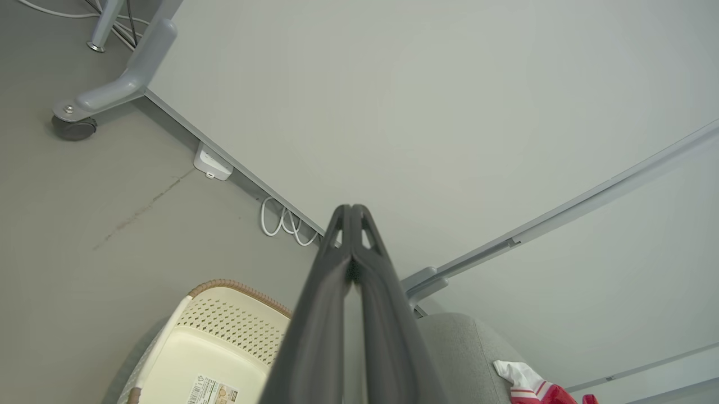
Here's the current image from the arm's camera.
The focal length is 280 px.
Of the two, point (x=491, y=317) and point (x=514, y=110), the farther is point (x=491, y=317).
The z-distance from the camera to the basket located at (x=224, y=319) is 47.5 centimeters.
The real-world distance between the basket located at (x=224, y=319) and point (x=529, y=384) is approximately 61.1 centimeters.
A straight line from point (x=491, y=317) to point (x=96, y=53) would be 148.4 centimeters long.
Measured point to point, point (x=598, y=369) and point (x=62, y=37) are 229.2 centimeters apart.
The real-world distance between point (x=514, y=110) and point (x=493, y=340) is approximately 52.9 centimeters.
